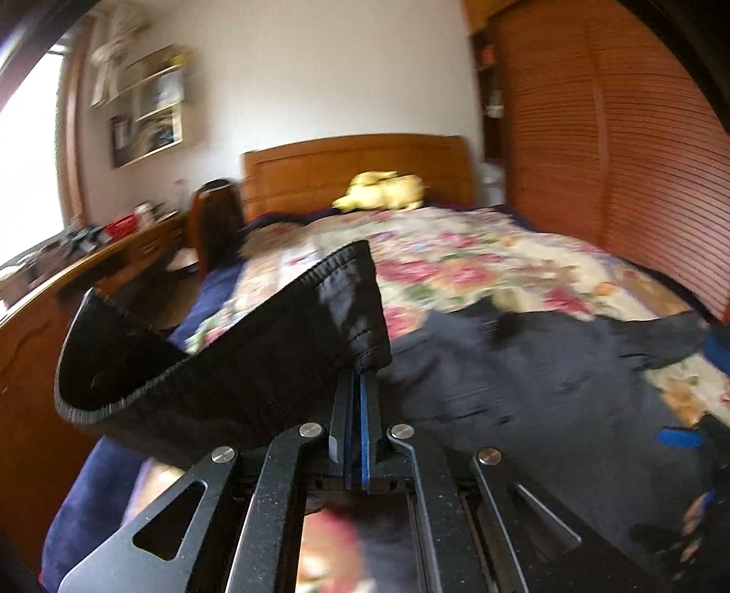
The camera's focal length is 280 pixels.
[request] Estimate depth: point 205,95. Measure in metres.
[reply] 1.19 metres
[request] How far off is point 143,190 from whoever took this picture in metres?
[reply] 1.37 metres
[request] What is the depth value of point 314,453 in metres?
[reply] 0.07 metres
[request] What is the depth value of point 536,100 in metres?
[reply] 0.90 metres
[request] i need the depth for point 460,204
Measure in metres.
[reply] 1.59 metres
